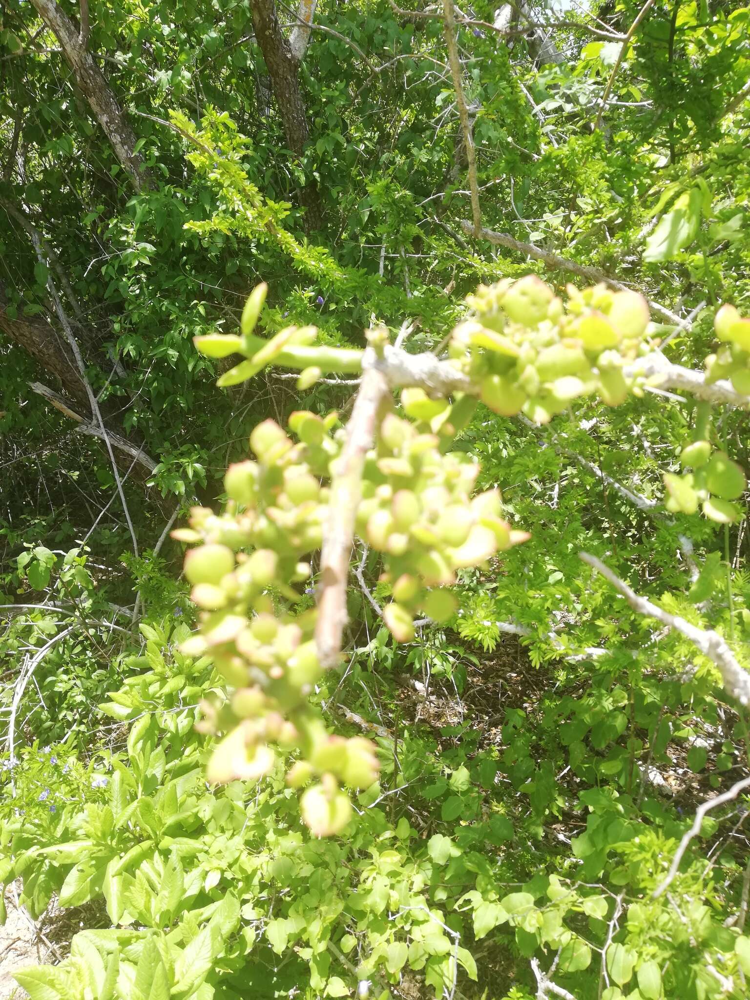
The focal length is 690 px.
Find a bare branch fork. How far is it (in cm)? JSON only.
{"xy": [345, 517], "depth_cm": 20.1}
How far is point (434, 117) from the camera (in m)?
0.95
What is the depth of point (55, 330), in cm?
108.7
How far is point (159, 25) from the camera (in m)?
0.86
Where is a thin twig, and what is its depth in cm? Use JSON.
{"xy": [89, 389], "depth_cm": 107.8}
